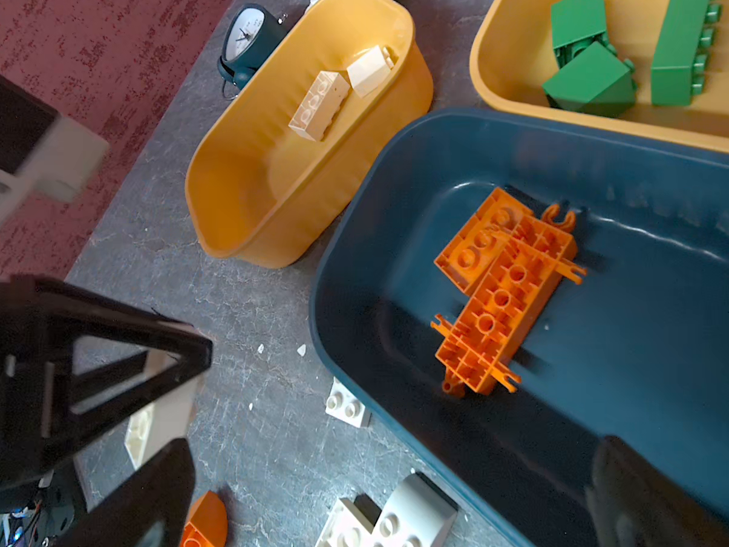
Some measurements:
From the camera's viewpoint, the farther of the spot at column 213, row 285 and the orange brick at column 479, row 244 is the spot at column 213, row 285.
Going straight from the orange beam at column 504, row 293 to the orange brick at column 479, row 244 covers 42 mm.
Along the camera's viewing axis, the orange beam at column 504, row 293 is 233 mm out.
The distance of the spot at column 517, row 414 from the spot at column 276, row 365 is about 199 mm.
